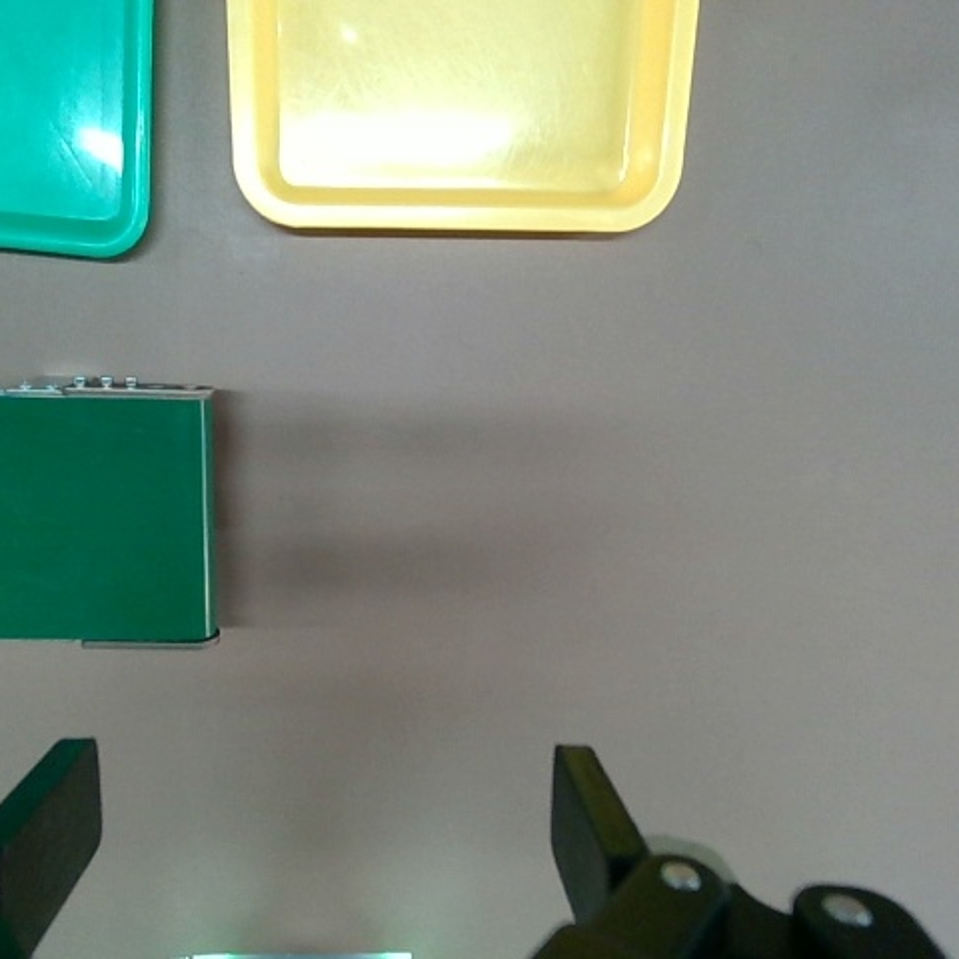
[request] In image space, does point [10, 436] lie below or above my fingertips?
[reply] above
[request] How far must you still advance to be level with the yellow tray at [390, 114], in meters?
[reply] 0.331 m
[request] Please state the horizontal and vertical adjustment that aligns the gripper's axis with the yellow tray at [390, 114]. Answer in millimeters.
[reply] right 17 mm and up 245 mm
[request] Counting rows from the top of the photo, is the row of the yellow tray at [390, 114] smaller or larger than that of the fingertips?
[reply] smaller
